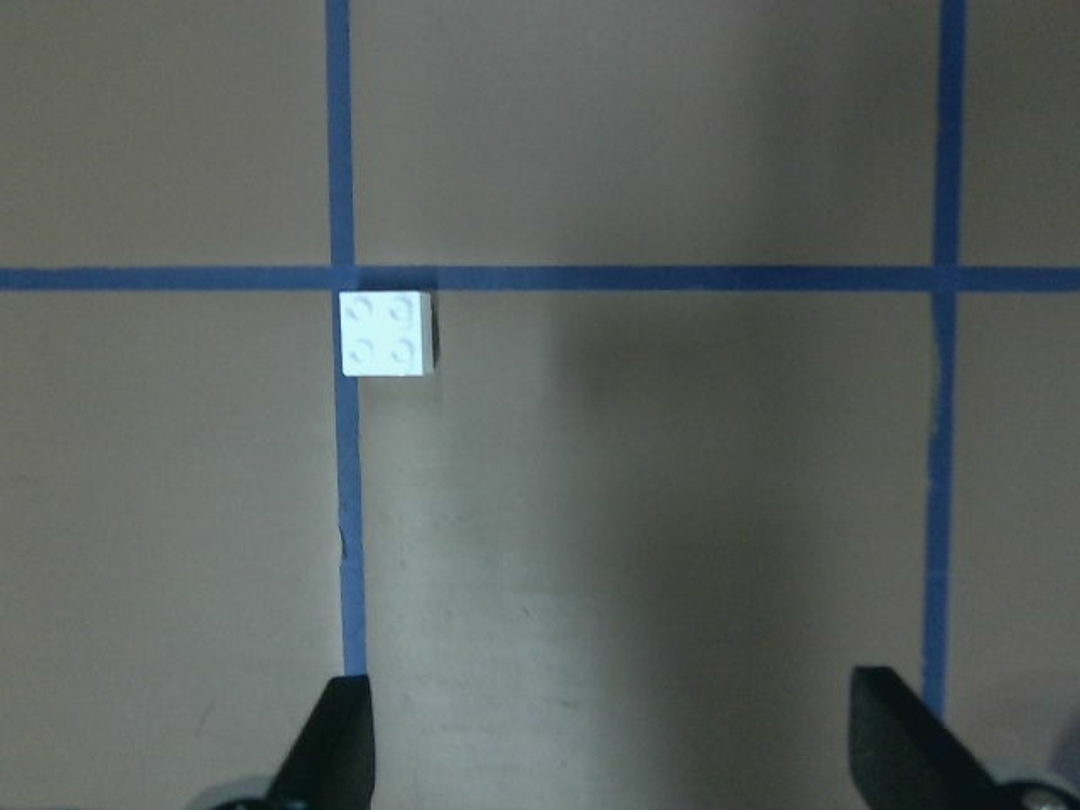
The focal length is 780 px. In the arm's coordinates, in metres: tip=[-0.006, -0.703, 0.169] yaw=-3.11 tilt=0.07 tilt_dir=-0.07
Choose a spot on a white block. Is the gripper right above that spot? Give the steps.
White block: at (388, 341)
Where the gripper would land: (601, 506)
Gap right in the image ≈ -0.082 m
Gap up in the image ≈ 0.070 m
Image right, in the arm's axes = (cos(yaw), sin(yaw)) = (cos(-3.11), sin(-3.11)) = (-1.000, -0.032)
Image up, in the arm's axes = (-sin(yaw), cos(yaw)) = (0.032, -1.000)
Move = gap right * image right + gap up * image up = -0.082 * (-1.000, -0.032) + 0.070 * (0.032, -1.000) = (0.084, -0.067) m
Goal = tip + move = (-0.006, -0.703) + (0.084, -0.067) = (0.078, -0.770) m
Length of the move = sqrt(0.084^2 + (-0.067)^2) = 0.107 m
Lined up (within 0.02 m)? 0.107 >= 0.02, so no
